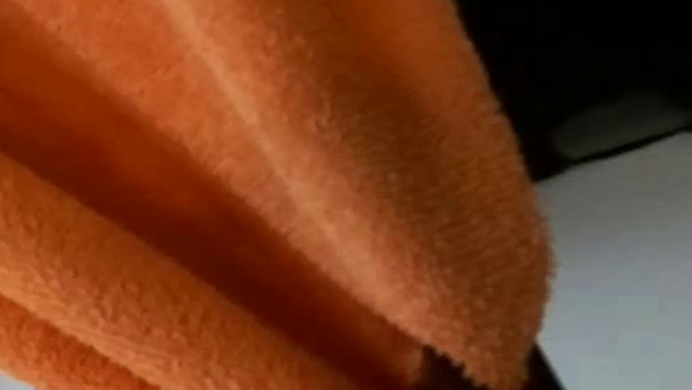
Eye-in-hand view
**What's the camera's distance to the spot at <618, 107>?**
74.3 cm.

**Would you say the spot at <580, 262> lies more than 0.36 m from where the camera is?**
Yep.

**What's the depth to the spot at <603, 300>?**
67.9 cm.

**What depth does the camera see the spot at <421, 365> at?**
15.6 cm.

